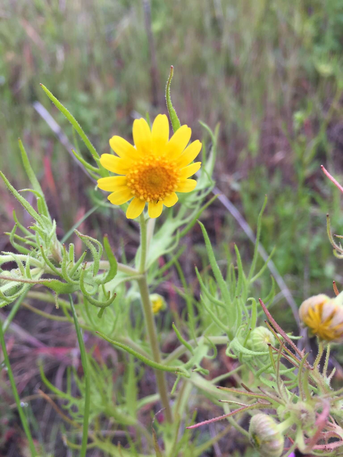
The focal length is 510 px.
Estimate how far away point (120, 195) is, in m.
0.165
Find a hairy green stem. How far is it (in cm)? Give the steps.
Position in the image: (151, 322)
Opposite edges: (141, 216), (168, 421)
Apparent size = √((168 - 141)² + (421 - 216)²) = 207 px
Actual size ≈ 8.1 cm
Distance from the camera = focal length · actual size / apparent size = 510 · 8.1 / 207 = 20.0 cm
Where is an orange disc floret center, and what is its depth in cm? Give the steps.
Position in the image: (153, 178)
Opposite edges: (127, 183), (179, 173)
Apparent size = √((179 - 127)² + (183 - 173)²) = 53 px
Actual size ≈ 1.7 cm
Distance from the camera = focal length · actual size / apparent size = 510 · 1.7 / 53 = 16.4 cm
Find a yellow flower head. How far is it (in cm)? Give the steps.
Position in the image: (151, 167)
Opposite edges: (110, 202), (190, 130)
Apparent size = √((190 - 110)² + (202 - 130)²) = 108 px
Actual size ≈ 3.4 cm
Distance from the camera = focal length · actual size / apparent size = 510 · 3.4 / 108 = 16.1 cm
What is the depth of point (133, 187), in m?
0.164
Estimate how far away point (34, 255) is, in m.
0.164
